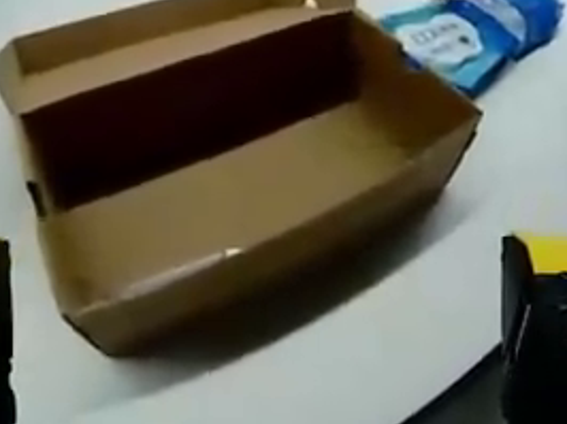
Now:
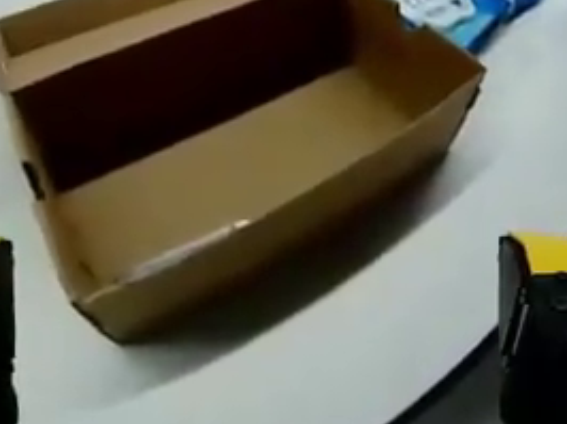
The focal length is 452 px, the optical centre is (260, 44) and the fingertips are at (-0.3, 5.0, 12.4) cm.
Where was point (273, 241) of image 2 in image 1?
[260, 272]
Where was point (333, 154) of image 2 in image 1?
[330, 188]
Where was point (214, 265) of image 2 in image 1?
[201, 289]
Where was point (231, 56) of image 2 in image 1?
[235, 89]
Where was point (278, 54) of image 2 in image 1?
[281, 88]
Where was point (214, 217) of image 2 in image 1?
[208, 243]
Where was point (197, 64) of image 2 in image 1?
[201, 95]
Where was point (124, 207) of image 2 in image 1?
[122, 228]
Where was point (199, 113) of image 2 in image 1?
[203, 141]
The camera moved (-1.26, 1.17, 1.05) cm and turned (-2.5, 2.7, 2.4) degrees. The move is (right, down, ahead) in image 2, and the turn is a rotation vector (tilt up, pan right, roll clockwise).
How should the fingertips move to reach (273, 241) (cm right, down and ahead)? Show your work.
Match in image 1: (260, 272)
Lens distortion: significant, but it mostly cancels in the depth
Without the rotation = (260, 272) rotated by (2.5, -2.7, -2.4) degrees = (248, 248)
Parallax in x = 248 − 273 = -25 px
Pixels from centre = 248 − 260 = -12 px
Depth = (focal length × move right − pixels from centre × move ahead) ÷ parallax = (452 × (-1.26) − (-12) × 1.05) ÷ (-25) = (-569.52 − (-12.6)) ÷ (-25) = -556.92 ÷ (-25) = 22.3 cm
Right of the camera ≈ 0.7 cm
Down from the camera ≈ 10.4 cm
From the fingertips = (right, down, depth) − fingertips = (0.7, 10.4, 22.3) − (-0.3, 5.0, 12.4) = (1.0, 5.4, 9.9) cm
Between the fingers? no
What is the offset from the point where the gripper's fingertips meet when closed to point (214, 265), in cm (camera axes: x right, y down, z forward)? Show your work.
Match in image 1: (201, 289)
Lens distortion: too large to triangulate
Depth by eye ≈ 21.0 cm
Right of the camera ≈ -2.4 cm
Down from the camera ≈ 11.2 cm
From the fingertips = (right, down, depth) − fingertips = (-2.4, 11.2, 21.0) − (-0.3, 5.0, 12.4) = (-2.1, 6.2, 8.6) cm
Between the fingers? no
